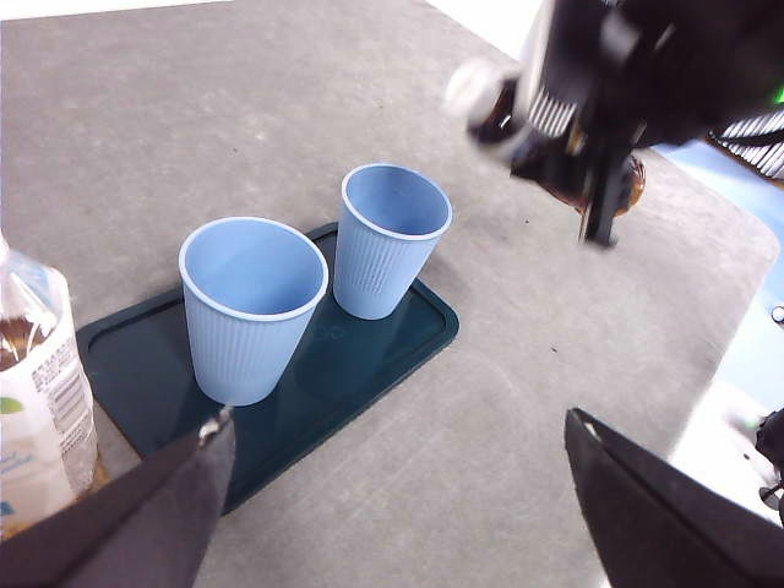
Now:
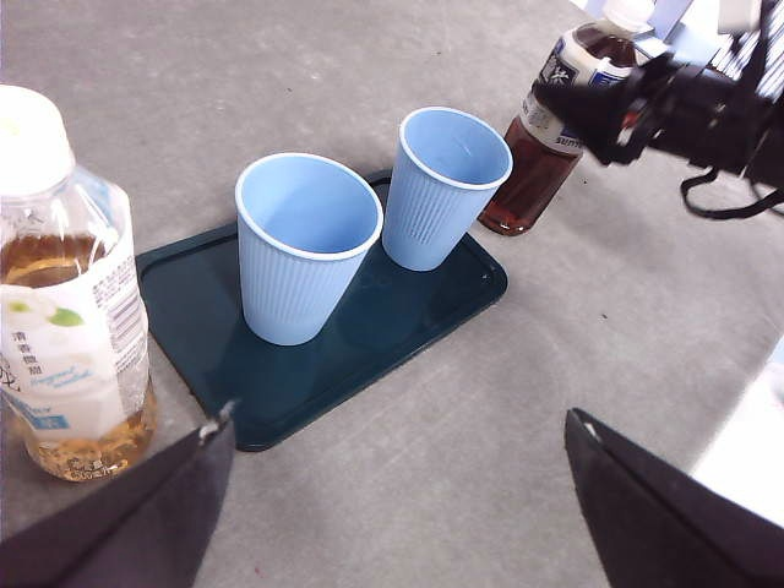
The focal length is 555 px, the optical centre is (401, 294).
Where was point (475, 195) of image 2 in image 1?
[419, 245]
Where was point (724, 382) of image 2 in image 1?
[673, 405]
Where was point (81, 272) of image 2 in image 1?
[19, 360]
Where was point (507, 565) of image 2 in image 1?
out of view
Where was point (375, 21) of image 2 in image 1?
[317, 80]
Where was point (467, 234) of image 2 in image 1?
[416, 280]
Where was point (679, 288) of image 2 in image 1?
[623, 317]
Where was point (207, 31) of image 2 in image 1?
[150, 98]
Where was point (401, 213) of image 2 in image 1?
[349, 265]
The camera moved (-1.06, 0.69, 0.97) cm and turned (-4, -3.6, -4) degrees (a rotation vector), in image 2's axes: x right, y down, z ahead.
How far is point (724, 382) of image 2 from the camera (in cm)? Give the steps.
Match in image 1: (673, 405)
Lens distortion: small
With the camera's turn undone = (673, 405) rotated by (4, 3.6, 4) degrees = (706, 388)
Shift in x = 706 − 724 = -18 px
Pixels from centre = 706 − 401 = 305 px
Depth = (focal length × move right − pixels from centre × move ahead) / shift = (555 × (-1.06) − 305 × 0.97) / (-18) = (-588.3 − 295.85) / (-18) = -884.15 / (-18) = 49.1 cm
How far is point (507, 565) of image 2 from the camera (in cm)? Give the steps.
Match in image 1: out of view, so can't triangulate
Estimated depth ≈ 33.9 cm
